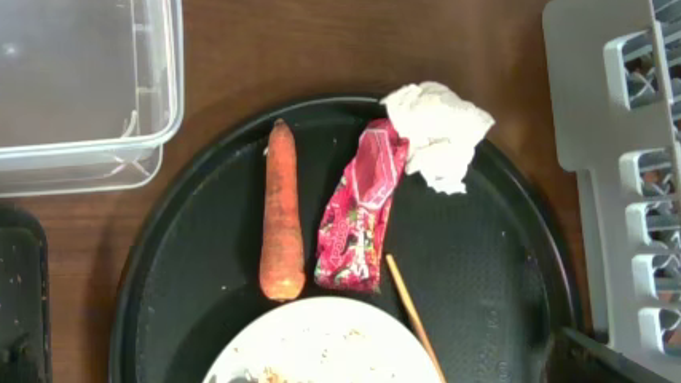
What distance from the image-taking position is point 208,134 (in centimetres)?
37.4

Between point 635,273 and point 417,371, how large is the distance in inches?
7.52

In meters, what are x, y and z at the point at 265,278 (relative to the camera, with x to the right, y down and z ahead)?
(-0.051, 0.058, 0.346)

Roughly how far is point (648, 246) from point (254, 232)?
30.4 centimetres

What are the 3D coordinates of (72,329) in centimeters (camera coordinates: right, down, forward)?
(-17.2, 8.8, 31.9)

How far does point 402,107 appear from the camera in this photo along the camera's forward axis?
0.398m

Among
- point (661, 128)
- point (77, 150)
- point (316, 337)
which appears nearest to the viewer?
point (77, 150)

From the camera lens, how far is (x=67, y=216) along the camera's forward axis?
12.88 inches

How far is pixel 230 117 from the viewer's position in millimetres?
383

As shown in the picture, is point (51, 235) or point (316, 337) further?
point (316, 337)

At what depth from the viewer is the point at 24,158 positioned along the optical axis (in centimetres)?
24.1

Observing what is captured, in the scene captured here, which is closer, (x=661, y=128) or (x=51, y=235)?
(x=51, y=235)

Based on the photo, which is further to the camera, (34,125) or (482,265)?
(482,265)

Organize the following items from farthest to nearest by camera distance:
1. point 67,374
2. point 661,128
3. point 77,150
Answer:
point 661,128, point 67,374, point 77,150

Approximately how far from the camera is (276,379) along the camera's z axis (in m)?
0.350

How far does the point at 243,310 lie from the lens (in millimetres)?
361

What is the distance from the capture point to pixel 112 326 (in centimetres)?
31.6

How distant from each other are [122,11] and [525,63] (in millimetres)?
359

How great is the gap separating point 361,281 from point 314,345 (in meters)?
0.058

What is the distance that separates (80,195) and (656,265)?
431 mm

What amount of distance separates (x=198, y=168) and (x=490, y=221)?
0.811 feet

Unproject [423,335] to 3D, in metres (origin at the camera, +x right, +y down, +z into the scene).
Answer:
(0.062, 0.110, 0.407)

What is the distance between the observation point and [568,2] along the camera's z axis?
0.489m
